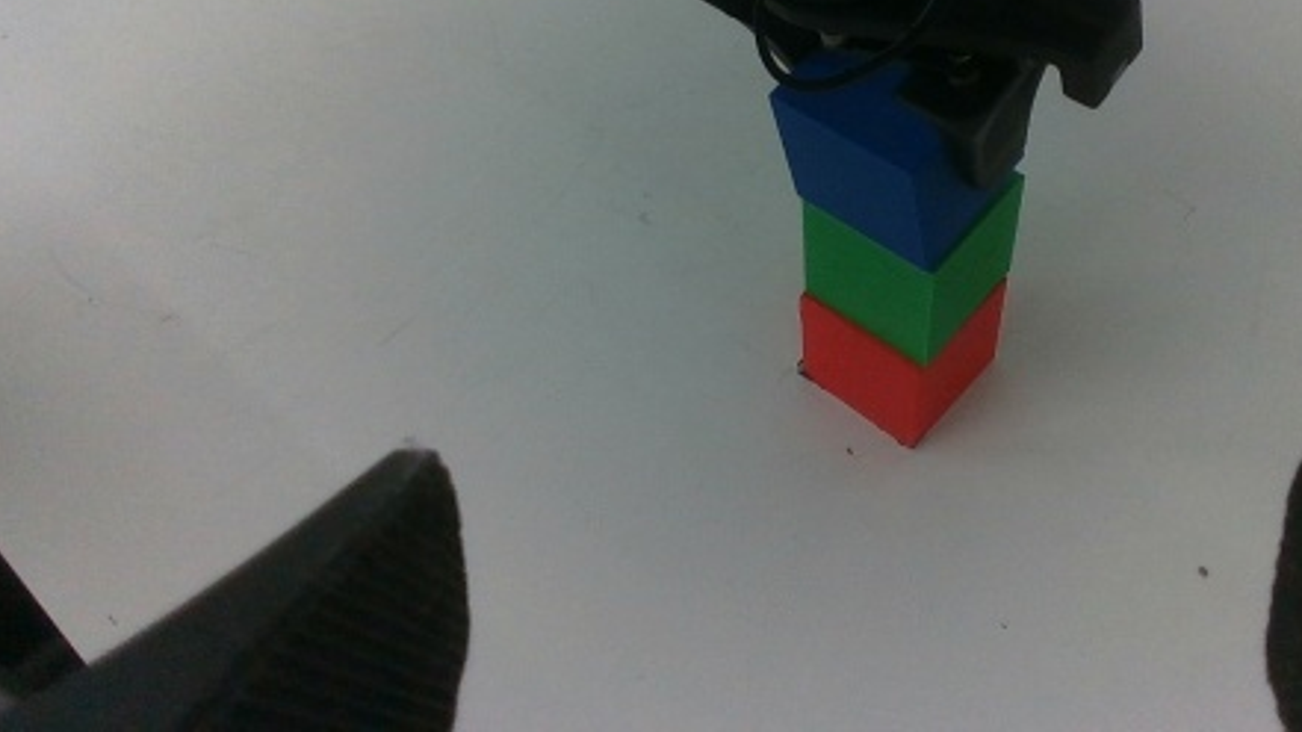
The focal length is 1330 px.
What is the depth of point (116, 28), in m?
0.615
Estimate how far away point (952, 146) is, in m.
0.342
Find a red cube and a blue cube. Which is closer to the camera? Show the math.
Red cube: pixel (893, 370), depth ≈ 43.8 cm
Blue cube: pixel (881, 160), depth ≈ 35.2 cm
Comparison: 35.2 < 43.8
Answer: blue cube
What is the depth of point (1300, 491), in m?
0.113
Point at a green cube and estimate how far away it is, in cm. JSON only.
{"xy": [904, 275], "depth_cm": 39.5}
